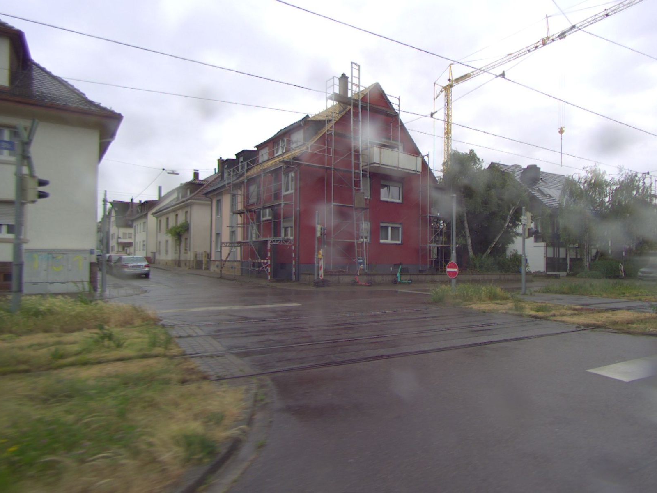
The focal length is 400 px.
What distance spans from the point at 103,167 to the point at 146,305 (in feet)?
32.6

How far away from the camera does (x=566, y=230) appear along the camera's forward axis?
117 feet

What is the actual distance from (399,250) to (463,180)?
667 centimetres

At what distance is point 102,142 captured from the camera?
68.7 feet

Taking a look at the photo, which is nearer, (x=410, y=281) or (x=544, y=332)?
(x=544, y=332)

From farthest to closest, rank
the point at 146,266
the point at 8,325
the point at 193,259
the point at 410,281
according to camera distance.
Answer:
1. the point at 193,259
2. the point at 146,266
3. the point at 410,281
4. the point at 8,325

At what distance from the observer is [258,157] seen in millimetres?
30041

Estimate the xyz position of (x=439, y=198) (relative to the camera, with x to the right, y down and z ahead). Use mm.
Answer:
(8856, -3700, 31760)

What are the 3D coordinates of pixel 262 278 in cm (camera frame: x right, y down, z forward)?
(-364, 173, 2266)

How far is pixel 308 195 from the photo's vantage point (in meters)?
23.6

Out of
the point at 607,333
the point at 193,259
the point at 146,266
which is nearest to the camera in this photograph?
the point at 607,333

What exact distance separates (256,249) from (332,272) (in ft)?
25.1

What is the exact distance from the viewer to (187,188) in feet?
150

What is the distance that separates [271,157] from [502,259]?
17777 mm

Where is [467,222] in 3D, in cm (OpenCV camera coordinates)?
(1052, -175, 2999)

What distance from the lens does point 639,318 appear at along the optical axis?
9064 mm

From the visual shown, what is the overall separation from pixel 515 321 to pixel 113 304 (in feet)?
29.5

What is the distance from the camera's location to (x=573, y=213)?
3413 centimetres

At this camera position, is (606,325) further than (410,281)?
No

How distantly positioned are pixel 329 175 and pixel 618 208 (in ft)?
80.0

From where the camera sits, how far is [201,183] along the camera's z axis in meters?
42.7

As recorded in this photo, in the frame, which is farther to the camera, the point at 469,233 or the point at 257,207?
the point at 469,233

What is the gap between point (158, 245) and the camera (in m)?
55.2
